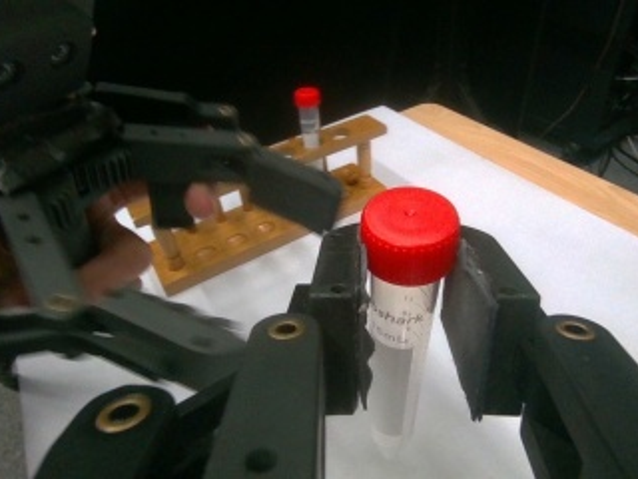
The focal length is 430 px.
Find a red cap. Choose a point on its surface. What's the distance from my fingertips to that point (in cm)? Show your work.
Where the fingertips would meet: pixel (396, 264), depth ≈ 11.2 cm
Red cap: pixel (411, 220), depth ≈ 8.2 cm
Forward = object depth - fingertip depth = 8.2 - 11.2 = -3.0 cm
Right of the fingertips ≈ 0.0 cm
Down from the fingertips ≈ -1.0 cm
Distance = √(forward² + right² + down²) = √((-3.0)² + 0.0² + (-1.0)²) = 3.2 cm
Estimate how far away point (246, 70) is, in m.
1.18
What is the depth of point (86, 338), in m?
0.11
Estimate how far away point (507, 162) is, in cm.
55.2
